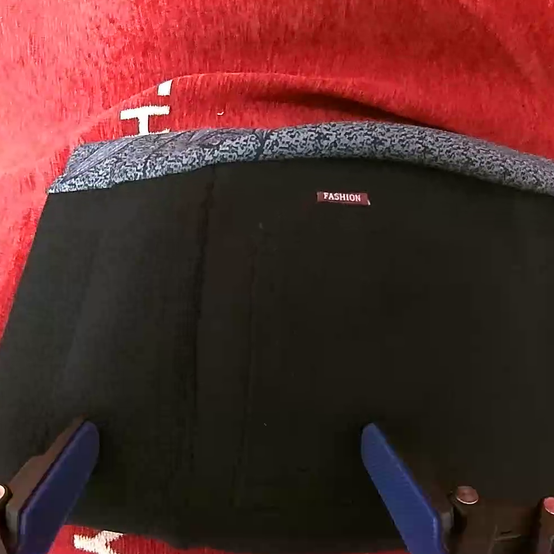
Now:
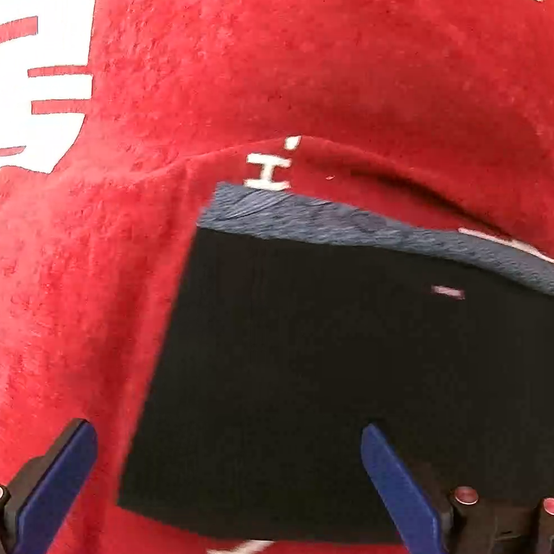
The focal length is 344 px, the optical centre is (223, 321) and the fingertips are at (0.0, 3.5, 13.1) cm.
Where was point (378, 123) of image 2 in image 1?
[276, 41]
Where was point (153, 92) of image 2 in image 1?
[43, 83]
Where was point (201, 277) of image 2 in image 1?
[46, 243]
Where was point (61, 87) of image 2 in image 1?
out of view
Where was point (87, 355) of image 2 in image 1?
out of view
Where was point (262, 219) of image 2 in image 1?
[104, 167]
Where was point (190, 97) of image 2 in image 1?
[76, 77]
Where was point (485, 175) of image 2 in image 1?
[420, 71]
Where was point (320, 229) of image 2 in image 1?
[160, 159]
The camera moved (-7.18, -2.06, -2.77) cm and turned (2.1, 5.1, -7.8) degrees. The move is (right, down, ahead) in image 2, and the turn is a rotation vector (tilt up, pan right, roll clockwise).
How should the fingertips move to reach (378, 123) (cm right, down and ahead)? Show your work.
Match in image 1: (276, 41)
Lens distortion: too large to triangulate
Estimated depth: about 18.8 cm
Right of the camera: about 10.5 cm
Down from the camera: about -13.5 cm
From the fingertips = (right, down, depth) - fingertips = (10.5, -13.5, 18.8) - (0.0, 3.5, 13.1) = (10.5, -17.0, 5.7) cm
Would the fingertips close on that exact spot? no
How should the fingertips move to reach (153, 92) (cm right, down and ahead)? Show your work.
Match in image 1: (43, 83)
Lens distortion: too large to triangulate
Estimated depth: about 20.2 cm
Right of the camera: about -5.0 cm
Down from the camera: about -16.3 cm
From the fingertips = (right, down, depth) - fingertips = (-5.0, -16.3, 20.2) - (0.0, 3.5, 13.1) = (-5.0, -19.8, 7.1) cm
Would the fingertips close on that exact spot? no
